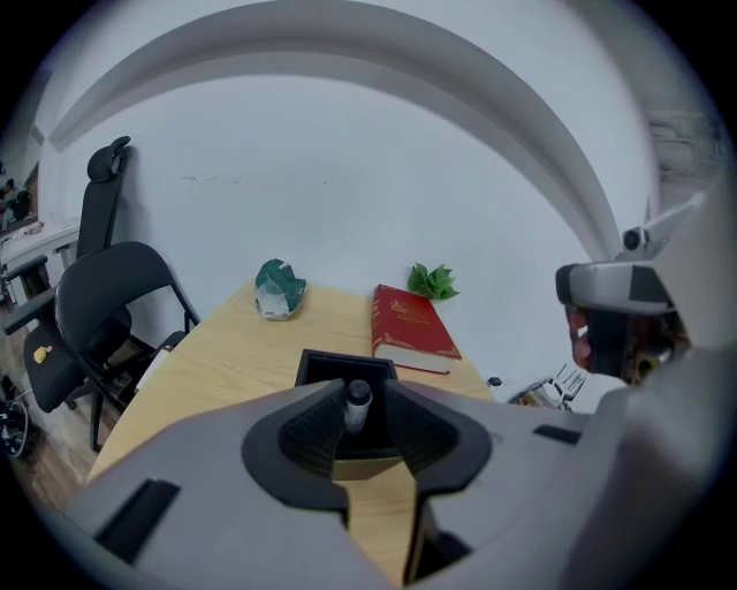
Operator: Would you say point (340, 296) is behind point (288, 338), depth-wise, from the camera's view? True or false?
Robot: true
Operator: Who's closer to the camera, point (361, 286) or point (329, 167)?
Robot: point (329, 167)
Operator: Tell me if point (510, 193) is farther away than point (319, 354). True or false?
Robot: true
Operator: how far point (361, 286) from point (329, 167)
Robot: 13.9 inches
Operator: Need depth of point (373, 348) from the camera.
Robot: 12.4 inches
Operator: Next, the distance between point (510, 193) and point (288, 338).
Robot: 30.8 inches
